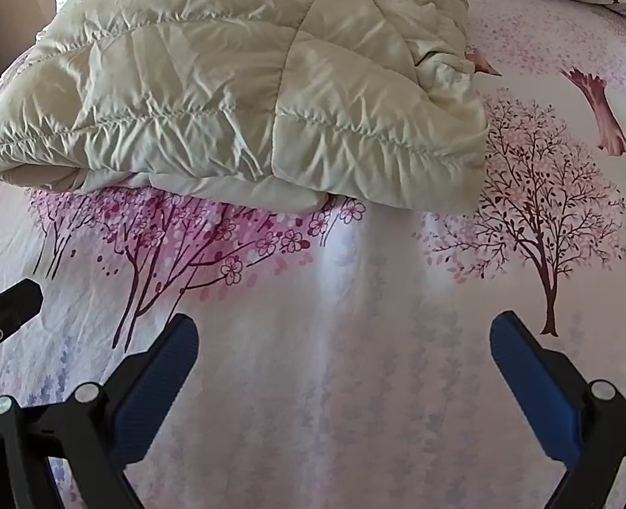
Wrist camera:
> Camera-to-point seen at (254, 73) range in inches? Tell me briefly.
Depth: 4.8 inches.
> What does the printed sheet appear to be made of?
Woven fabric
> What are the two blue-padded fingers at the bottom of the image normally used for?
Gripping and holding objects
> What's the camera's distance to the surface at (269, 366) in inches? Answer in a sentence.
Its depth is about 5.6 inches.
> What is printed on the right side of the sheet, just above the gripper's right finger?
A tree with pink foliage
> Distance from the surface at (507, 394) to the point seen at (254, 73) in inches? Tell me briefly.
Around 6.4 inches, point to point.
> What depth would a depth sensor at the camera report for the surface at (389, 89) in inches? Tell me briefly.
Close to 4.9 inches.
